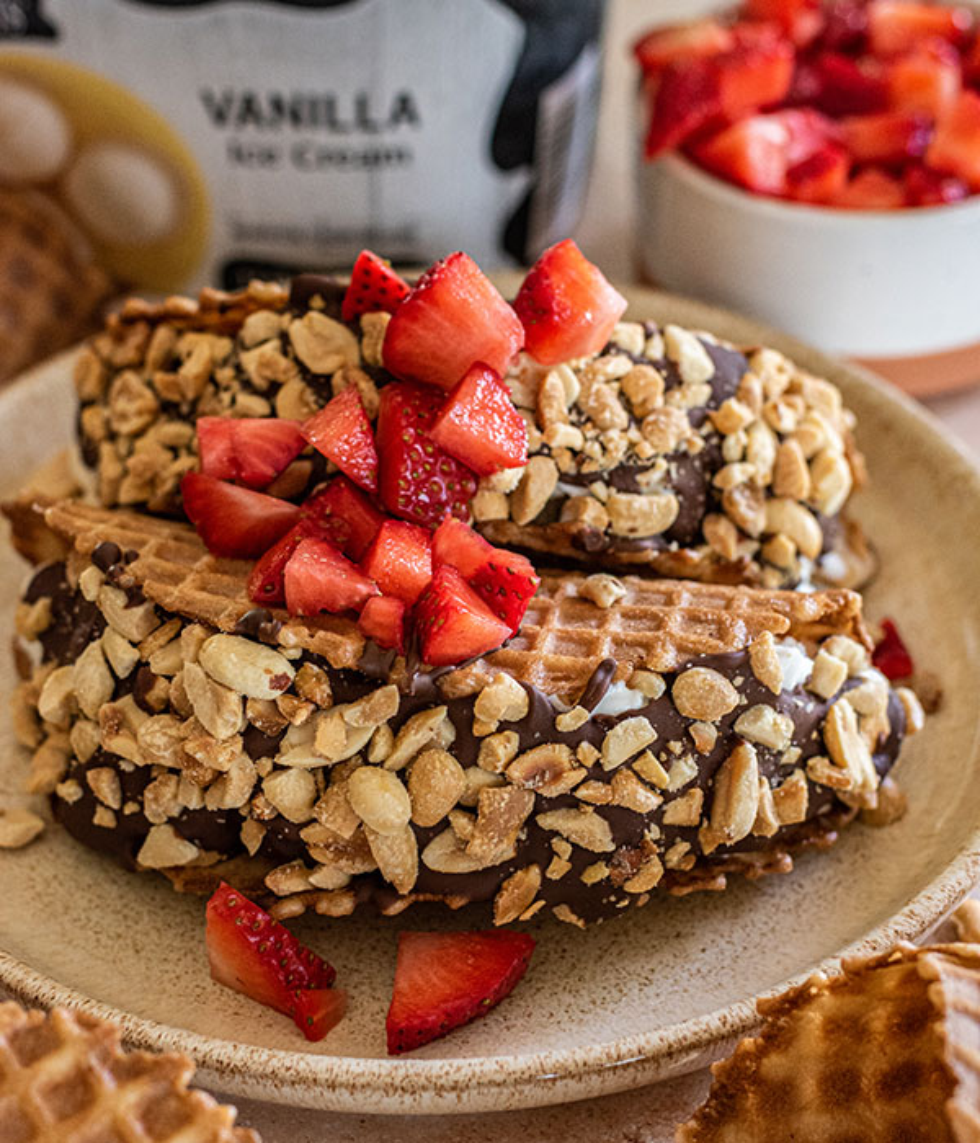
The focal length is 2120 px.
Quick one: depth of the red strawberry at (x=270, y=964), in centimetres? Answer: The red strawberry at (x=270, y=964) lies at roughly 30.4cm from the camera.
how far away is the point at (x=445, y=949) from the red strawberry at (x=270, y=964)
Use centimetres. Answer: In the real scene, the red strawberry at (x=270, y=964) and the point at (x=445, y=949) are separated by 2.6cm, point to point.
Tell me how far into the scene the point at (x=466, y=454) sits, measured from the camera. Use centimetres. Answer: The point at (x=466, y=454) appears at a camera distance of 31.7cm.
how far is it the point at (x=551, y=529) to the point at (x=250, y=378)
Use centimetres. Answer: The estimated distance from the point at (x=250, y=378) to the point at (x=551, y=529) is 5.4cm.
